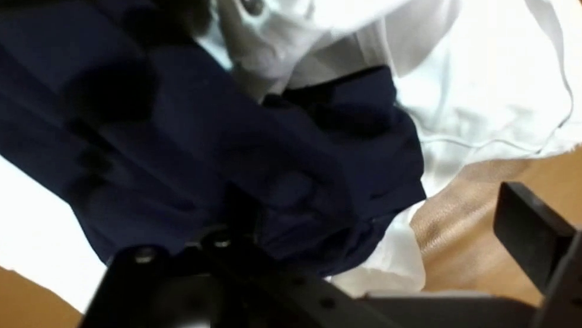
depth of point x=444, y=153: 9 inches
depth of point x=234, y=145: 6 inches
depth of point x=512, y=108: 8 inches
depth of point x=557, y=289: 3 inches
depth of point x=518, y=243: 6 inches
